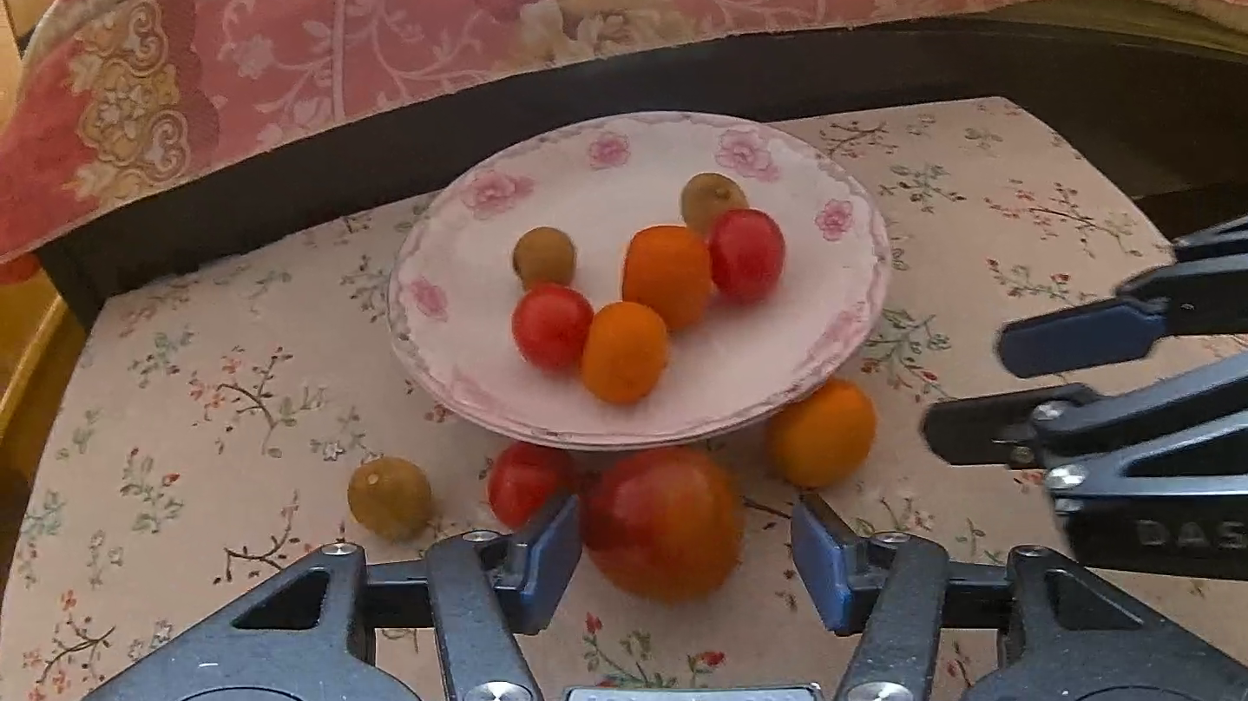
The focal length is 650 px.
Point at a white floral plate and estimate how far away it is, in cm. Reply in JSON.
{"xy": [600, 180], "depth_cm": 28.6}
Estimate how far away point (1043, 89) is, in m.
0.365
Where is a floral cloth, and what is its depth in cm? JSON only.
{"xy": [228, 396], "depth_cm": 22.5}
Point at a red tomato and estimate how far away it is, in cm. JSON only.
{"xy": [745, 239], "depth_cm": 22.7}
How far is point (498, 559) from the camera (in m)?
0.106
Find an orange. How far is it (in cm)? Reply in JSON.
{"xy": [822, 435], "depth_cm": 18.0}
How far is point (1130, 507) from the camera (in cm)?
8.9
